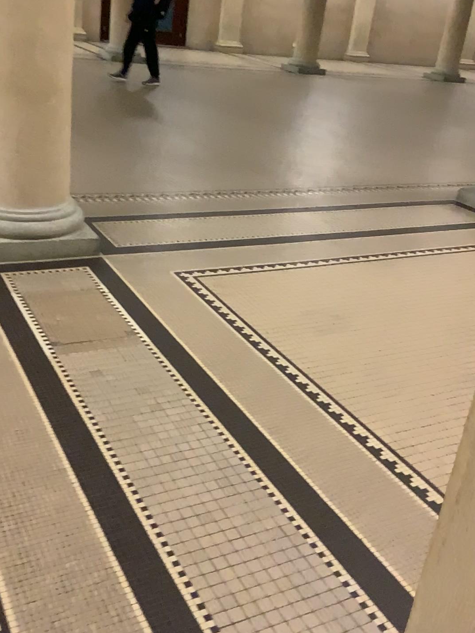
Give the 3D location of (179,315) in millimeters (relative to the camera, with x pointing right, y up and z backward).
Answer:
(-284, 3, -3495)

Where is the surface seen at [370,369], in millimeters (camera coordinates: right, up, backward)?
(595, -237, -3220)

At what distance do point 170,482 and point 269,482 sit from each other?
34 centimetres

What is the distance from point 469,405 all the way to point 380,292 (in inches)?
125

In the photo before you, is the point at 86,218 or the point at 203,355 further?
the point at 86,218

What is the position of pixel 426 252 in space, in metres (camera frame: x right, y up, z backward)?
(1.26, 0.43, -4.77)

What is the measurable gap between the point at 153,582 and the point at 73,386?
1044 millimetres

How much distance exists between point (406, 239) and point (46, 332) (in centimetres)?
278

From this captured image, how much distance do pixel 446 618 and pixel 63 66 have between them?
343cm

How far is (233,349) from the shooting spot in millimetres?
3249

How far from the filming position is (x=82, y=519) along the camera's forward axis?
212 centimetres

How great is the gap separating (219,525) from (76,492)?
46cm

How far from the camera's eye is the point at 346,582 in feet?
6.68

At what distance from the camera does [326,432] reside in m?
2.73

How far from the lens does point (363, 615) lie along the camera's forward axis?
1926mm

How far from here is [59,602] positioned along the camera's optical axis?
1.84 m

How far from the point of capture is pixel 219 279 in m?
4.01

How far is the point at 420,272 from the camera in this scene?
14.5 feet

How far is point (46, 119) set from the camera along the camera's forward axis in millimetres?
3752
